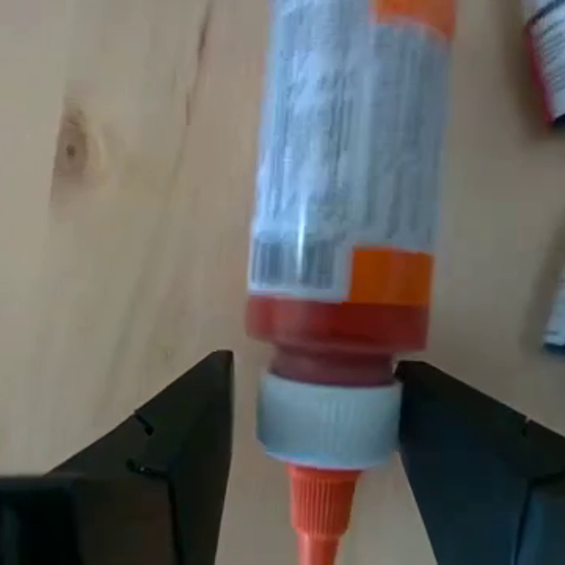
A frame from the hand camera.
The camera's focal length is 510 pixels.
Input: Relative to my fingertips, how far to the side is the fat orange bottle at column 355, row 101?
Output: For the fat orange bottle at column 355, row 101: 4 mm to the right.
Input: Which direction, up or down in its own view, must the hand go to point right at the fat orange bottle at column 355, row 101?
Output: Looks like up.
